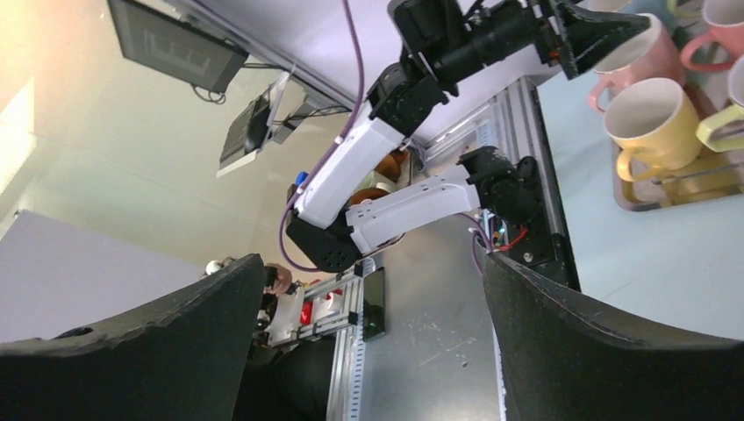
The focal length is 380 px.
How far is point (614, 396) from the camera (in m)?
0.066
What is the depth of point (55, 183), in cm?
131.5
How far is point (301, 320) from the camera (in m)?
1.095
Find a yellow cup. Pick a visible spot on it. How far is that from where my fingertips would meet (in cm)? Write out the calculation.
Where the fingertips would meet: pixel (373, 255), depth ~ 14.9 cm
Yellow cup: pixel (633, 122), depth ~ 47.0 cm
Forward = object depth - fingertip depth = 47.0 - 14.9 = 32.1 cm
Right of the fingertips ~ 32.6 cm
Down from the fingertips ~ -13.0 cm
Total distance = sqrt(forward**2 + right**2 + down**2) = sqrt(32.1**2 + 32.6**2 + (-13.0)**2) = 47.6 cm
